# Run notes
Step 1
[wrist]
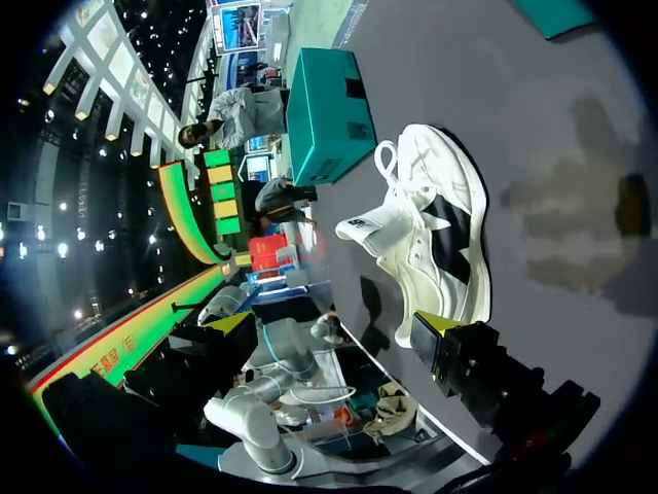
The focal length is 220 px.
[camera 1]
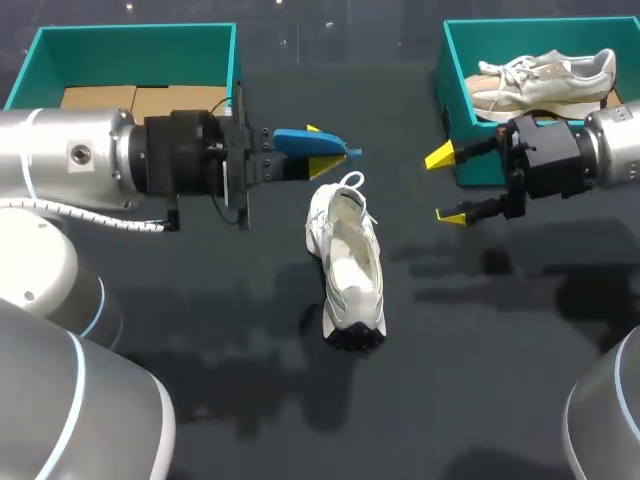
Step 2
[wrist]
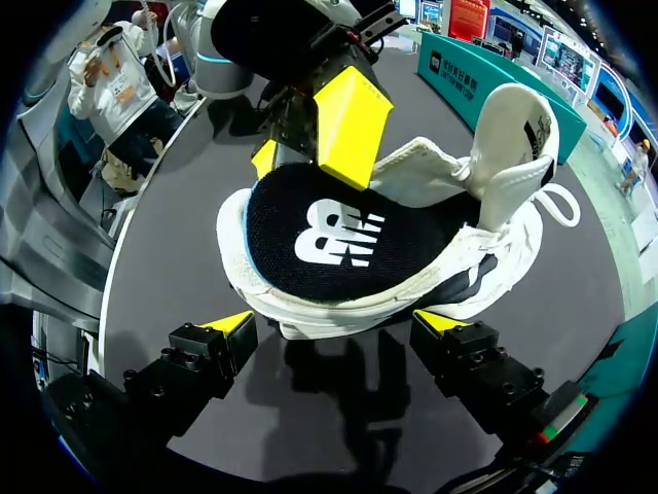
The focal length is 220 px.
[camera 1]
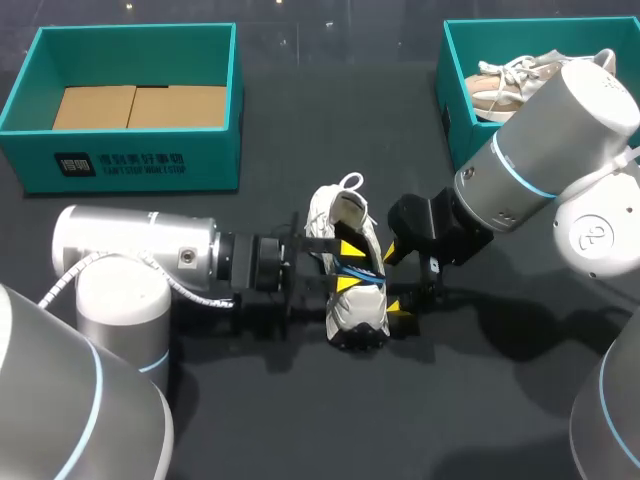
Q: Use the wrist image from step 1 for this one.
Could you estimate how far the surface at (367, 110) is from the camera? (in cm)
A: 42.8
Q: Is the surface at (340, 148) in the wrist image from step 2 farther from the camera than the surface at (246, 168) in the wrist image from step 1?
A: No.
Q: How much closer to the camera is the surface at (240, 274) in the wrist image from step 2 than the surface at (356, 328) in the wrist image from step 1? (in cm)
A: 71.4
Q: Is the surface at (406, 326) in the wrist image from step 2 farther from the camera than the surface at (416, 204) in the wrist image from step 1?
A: No.
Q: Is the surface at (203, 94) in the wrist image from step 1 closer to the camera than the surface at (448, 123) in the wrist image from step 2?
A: No.
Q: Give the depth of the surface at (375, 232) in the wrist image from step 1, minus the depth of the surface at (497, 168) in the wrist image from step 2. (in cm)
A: 11.4
